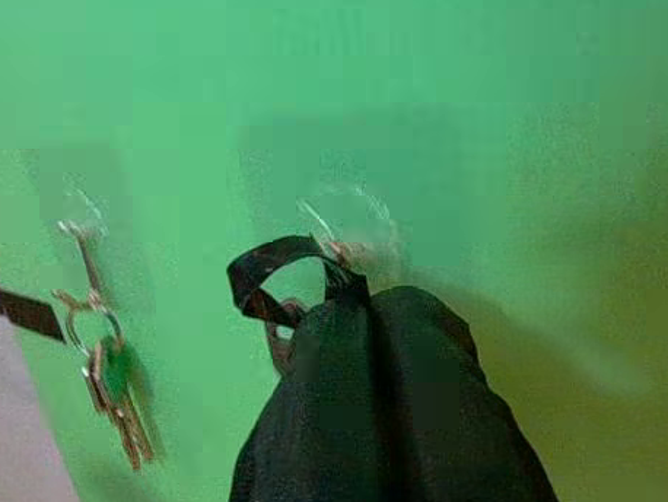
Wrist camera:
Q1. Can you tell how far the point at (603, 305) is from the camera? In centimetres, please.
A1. 8.8

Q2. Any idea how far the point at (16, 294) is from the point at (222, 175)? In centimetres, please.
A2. 14.8

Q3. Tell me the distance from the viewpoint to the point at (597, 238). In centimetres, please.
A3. 8.5

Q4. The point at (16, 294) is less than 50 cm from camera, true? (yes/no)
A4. Yes.

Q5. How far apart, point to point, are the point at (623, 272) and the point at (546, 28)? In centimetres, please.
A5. 3.5

